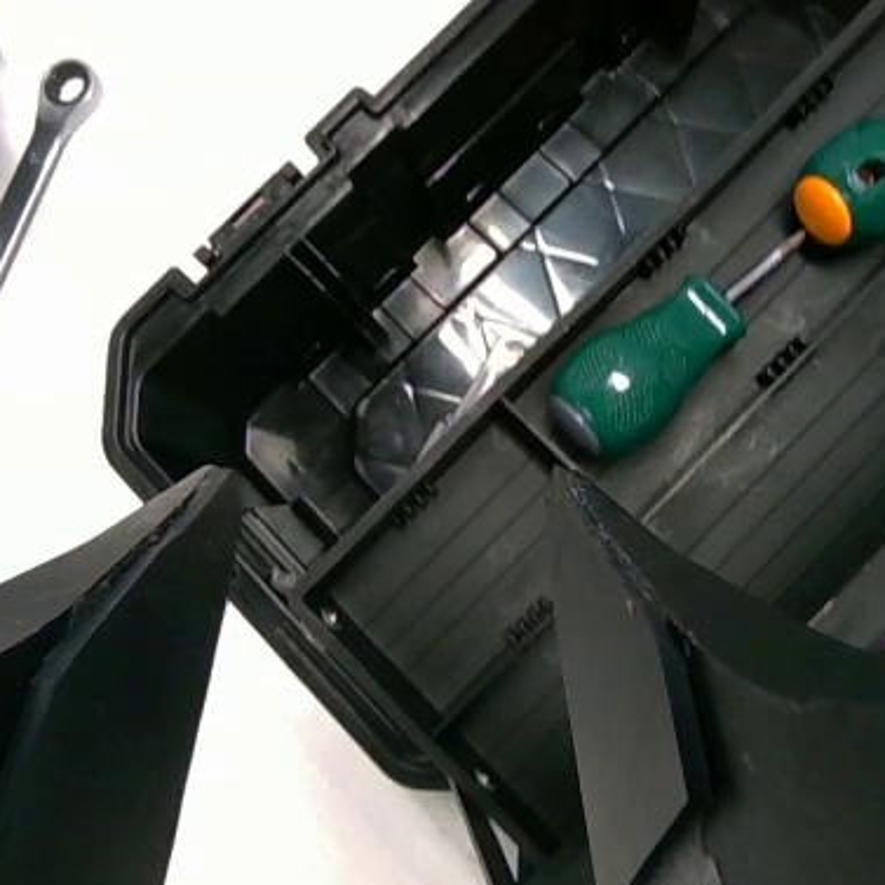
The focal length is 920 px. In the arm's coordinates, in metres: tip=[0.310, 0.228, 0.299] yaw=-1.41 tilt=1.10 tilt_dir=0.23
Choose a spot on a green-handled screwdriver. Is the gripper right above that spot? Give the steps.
Green-handled screwdriver: at (865, 186)
Spot straight below the gripper: (474, 537)
Offset right in the image: about 0.116 m
Offset up in the image: about 0.099 m
Image right, in the arm's axes = (cos(yaw), sin(yaw)) = (cos(-1.41), sin(-1.41)) = (0.160, -0.987)
Image up, in the arm's axes = (-sin(yaw), cos(yaw)) = (0.987, 0.160)
Move = offset right * image right + offset up * image up = 0.116 * (0.160, -0.987) + 0.099 * (0.987, 0.160) = (0.116, -0.099) m
New position = tip + move = (0.310, 0.228) + (0.116, -0.099) = (0.426, 0.129) m
Distance to move = sqrt(0.116^2 + (-0.099)^2) = 0.153 m
Lined up (within 0.02 m)? 0.153 >= 0.02, so no
